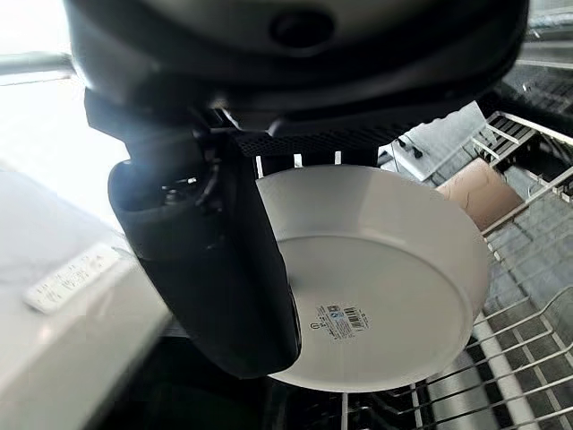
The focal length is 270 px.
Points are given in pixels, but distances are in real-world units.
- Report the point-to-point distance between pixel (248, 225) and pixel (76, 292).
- 74.4 cm.
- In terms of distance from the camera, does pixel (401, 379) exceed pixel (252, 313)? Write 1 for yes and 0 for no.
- 1
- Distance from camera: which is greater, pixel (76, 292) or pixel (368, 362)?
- Pixel (76, 292).
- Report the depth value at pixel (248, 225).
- 6.1 cm.
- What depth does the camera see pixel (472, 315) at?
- 11.8 cm.
